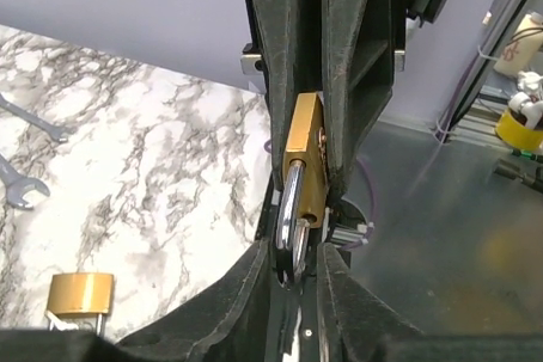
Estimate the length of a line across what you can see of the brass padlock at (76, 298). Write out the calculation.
Real span: about 6.8 cm
Endpoints: (49, 293), (110, 305)
Apparent span = sqrt((110 - 49)^2 + (305 - 293)^2) = 62 px
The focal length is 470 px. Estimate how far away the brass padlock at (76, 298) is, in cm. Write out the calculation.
Distance from the camera = focal length * real span / apparent span = 470 * 6.8 / 62 = 51.5 cm
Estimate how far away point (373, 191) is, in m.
0.77
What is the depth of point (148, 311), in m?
0.55
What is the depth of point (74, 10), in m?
0.81
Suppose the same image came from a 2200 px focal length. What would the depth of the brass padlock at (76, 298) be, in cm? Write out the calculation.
Distance from the camera = focal length * real span / apparent span = 2200 * 6.8 / 62 = 241.3 cm
